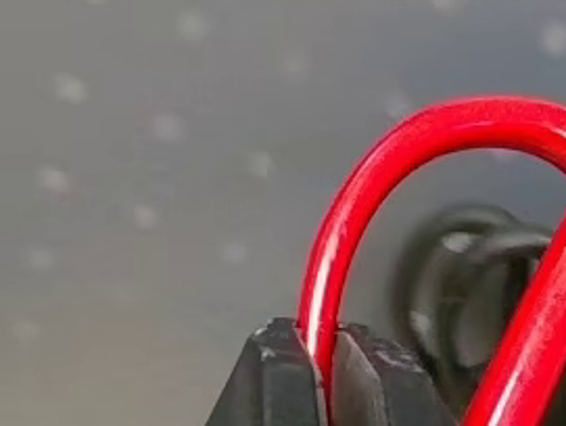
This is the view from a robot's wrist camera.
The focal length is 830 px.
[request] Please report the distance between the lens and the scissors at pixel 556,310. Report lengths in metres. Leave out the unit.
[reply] 0.107
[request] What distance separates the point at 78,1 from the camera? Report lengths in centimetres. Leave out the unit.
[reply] 18.3
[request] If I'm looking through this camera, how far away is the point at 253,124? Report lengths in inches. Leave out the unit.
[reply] 7.3
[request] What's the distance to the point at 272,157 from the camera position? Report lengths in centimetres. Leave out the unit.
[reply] 18.8
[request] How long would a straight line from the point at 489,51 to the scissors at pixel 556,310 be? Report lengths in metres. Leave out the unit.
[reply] 0.076
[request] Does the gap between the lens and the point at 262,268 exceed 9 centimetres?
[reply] Yes
